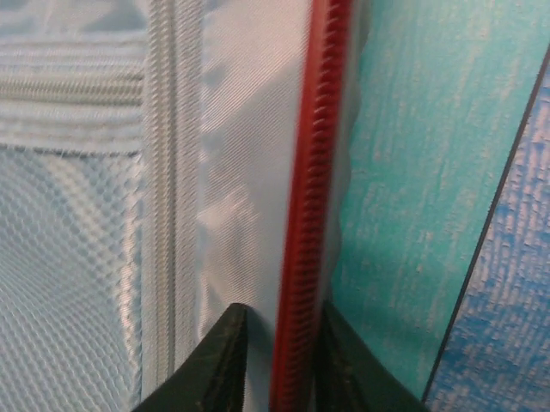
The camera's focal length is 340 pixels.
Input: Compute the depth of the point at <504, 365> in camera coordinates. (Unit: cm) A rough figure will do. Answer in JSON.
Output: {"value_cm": 17}
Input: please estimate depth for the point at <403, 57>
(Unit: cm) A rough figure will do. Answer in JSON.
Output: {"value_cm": 15}
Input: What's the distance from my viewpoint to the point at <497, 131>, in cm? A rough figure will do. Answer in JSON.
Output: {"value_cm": 15}
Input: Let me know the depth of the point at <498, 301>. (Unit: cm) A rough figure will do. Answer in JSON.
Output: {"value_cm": 16}
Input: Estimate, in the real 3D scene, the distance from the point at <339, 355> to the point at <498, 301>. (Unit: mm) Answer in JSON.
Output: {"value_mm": 138}
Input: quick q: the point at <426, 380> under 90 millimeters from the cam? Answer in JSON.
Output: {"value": false}
